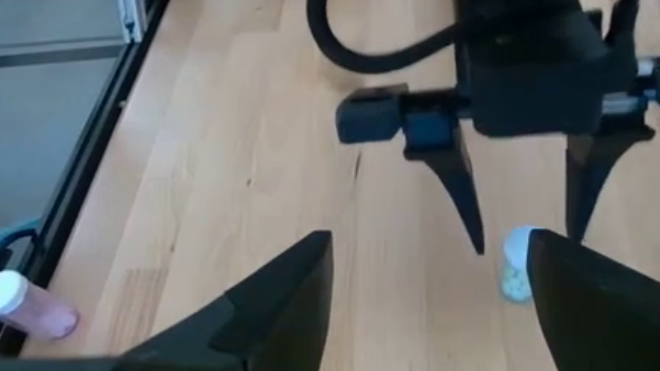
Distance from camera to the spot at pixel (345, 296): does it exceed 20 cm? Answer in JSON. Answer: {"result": true}
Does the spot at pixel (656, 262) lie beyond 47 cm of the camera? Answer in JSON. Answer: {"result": false}
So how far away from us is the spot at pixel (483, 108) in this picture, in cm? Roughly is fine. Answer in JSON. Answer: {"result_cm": 18}
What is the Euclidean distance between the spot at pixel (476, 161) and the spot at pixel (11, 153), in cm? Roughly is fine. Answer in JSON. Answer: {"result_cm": 186}
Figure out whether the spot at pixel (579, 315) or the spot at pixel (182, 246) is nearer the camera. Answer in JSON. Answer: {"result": "spot at pixel (579, 315)"}
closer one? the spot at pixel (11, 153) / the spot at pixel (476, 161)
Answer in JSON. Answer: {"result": "spot at pixel (476, 161)"}
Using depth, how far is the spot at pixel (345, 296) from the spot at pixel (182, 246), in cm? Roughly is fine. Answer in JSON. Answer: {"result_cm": 14}
